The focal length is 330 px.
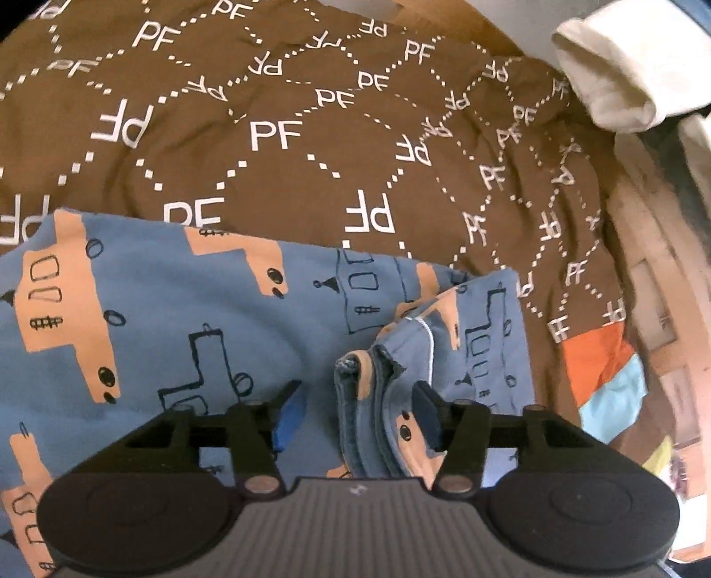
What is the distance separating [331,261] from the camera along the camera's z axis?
0.17 metres

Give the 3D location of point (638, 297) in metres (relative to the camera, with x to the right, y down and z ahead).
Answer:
(0.468, -0.015, 0.405)

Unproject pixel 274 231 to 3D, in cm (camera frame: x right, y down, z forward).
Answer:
(-4.3, -3.8, 15.9)

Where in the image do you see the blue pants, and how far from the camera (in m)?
[178,311], 0.123 m

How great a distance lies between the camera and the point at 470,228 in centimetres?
23.5

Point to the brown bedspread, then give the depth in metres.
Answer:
(289, 134), 0.173 metres

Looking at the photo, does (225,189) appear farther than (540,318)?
No

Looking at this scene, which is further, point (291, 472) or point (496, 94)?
point (496, 94)

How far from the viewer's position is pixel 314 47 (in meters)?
0.23

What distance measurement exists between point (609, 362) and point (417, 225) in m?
0.27

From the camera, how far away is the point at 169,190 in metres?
0.14

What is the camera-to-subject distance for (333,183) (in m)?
0.18

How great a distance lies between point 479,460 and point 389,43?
13.97 inches

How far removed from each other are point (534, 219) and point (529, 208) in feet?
0.04

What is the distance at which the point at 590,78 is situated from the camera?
0.778ft

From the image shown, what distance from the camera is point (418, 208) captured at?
20.8cm

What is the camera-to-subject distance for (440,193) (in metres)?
0.22

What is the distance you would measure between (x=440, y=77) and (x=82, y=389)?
1.276 feet

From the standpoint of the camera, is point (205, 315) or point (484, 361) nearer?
point (205, 315)
